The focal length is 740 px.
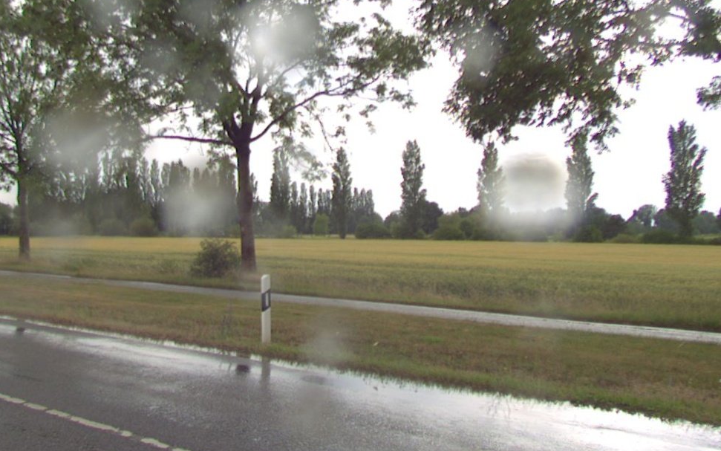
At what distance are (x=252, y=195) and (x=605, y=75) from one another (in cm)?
1292

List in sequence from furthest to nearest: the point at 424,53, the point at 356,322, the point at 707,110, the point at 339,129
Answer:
the point at 339,129
the point at 707,110
the point at 424,53
the point at 356,322

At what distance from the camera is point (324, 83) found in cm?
2318

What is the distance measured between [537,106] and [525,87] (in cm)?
66

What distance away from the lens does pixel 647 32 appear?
13526mm

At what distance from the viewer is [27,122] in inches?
1108

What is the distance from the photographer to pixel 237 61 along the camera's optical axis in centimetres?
1905

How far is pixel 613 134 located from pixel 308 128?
1038 centimetres

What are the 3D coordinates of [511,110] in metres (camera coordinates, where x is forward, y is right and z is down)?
(13.70, 2.64, -2.00)

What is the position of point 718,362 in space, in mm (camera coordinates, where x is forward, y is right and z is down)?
(9635, 4251, 1601)

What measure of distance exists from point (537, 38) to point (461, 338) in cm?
465

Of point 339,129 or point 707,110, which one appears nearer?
point 707,110

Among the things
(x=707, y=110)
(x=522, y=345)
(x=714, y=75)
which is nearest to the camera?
(x=522, y=345)

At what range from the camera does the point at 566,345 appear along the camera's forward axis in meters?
10.9

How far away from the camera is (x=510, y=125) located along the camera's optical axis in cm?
1645

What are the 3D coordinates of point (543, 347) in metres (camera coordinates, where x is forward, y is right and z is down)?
(10.57, 2.44, 1.61)

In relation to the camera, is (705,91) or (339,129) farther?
(339,129)

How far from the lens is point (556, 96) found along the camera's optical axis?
1230 centimetres

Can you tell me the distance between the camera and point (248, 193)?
889 inches

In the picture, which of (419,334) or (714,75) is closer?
(419,334)

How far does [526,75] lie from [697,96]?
824 cm

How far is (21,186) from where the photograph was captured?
30674 millimetres

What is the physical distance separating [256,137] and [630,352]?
14902 mm
